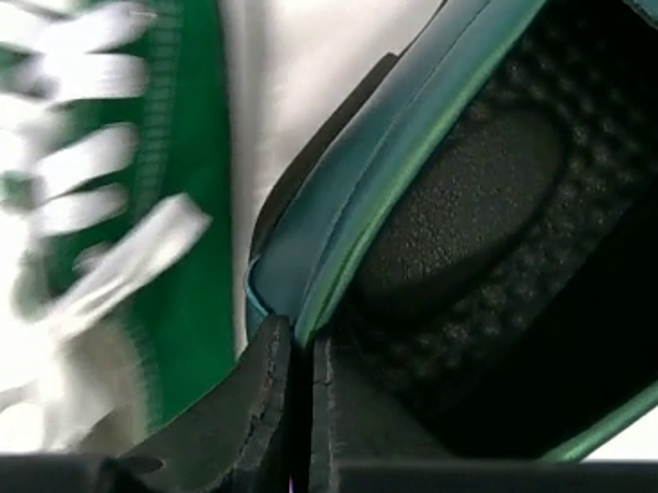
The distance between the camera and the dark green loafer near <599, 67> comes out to nineteen centimetres.
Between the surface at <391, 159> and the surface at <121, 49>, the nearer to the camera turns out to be the surface at <391, 159>.
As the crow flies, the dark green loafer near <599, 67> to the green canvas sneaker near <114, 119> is thirteen centimetres.
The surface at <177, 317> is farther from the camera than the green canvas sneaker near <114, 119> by three centimetres.
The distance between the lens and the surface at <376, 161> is twelve centimetres.
